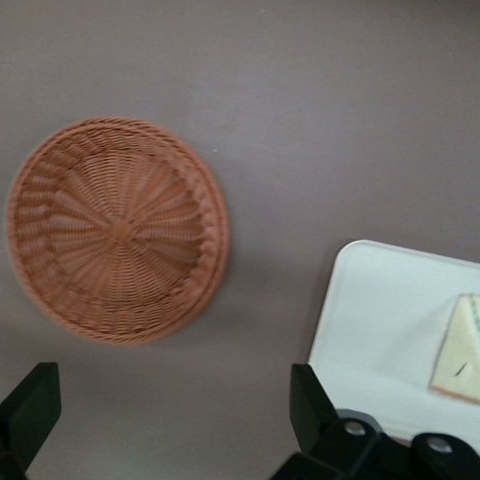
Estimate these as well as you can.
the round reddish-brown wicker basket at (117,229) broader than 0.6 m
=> No
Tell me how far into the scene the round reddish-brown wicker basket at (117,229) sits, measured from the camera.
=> Somewhere near 0.539 m.
